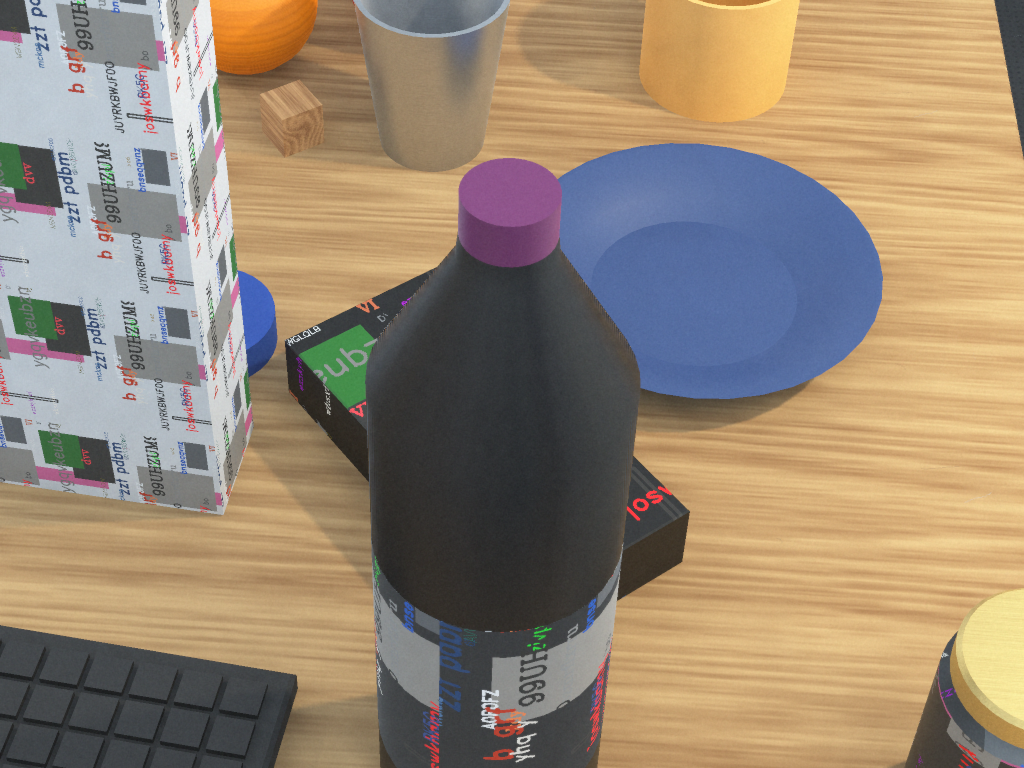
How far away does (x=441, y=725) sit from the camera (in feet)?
2.268

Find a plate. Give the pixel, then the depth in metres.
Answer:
[720, 266], 0.986 metres

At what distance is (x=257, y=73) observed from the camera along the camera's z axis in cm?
108.9

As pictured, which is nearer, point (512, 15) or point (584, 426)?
point (584, 426)

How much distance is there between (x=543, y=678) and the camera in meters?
0.668

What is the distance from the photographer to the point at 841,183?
1.039 m

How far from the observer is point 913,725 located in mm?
806

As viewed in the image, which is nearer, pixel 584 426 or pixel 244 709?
pixel 584 426

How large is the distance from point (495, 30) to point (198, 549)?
308mm

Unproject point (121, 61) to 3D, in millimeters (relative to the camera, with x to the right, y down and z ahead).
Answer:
(-139, -115, 687)

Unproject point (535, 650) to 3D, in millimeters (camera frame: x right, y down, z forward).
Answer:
(8, 90, 654)

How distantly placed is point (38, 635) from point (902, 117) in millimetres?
559

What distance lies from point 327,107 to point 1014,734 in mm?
555

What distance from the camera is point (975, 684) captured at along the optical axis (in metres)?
0.684

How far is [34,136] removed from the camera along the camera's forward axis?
0.720 metres

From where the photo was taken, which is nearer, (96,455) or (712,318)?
(96,455)

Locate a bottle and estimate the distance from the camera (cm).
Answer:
(498, 492), 59.0 cm

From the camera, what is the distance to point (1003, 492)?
894mm

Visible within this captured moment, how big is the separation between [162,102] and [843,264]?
404mm
